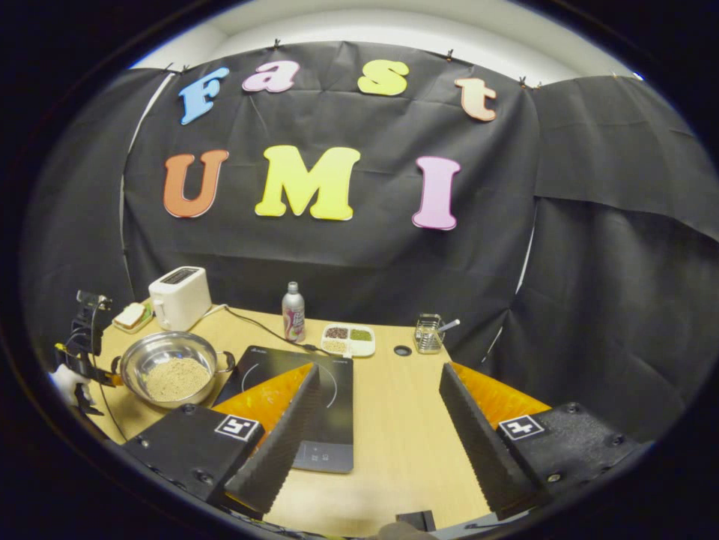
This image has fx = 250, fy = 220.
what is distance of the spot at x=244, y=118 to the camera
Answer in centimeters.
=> Seen from the camera, the spot at x=244, y=118 lies at a depth of 68.8 cm.
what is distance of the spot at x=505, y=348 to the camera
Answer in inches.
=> In camera coordinates, the spot at x=505, y=348 has a depth of 33.1 in.
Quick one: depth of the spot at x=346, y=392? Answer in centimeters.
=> Seen from the camera, the spot at x=346, y=392 lies at a depth of 44.3 cm.
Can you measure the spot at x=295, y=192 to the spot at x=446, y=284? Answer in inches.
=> The spot at x=295, y=192 and the spot at x=446, y=284 are 26.8 in apart.
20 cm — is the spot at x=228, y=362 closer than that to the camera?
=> No.
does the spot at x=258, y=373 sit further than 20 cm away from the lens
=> Yes.
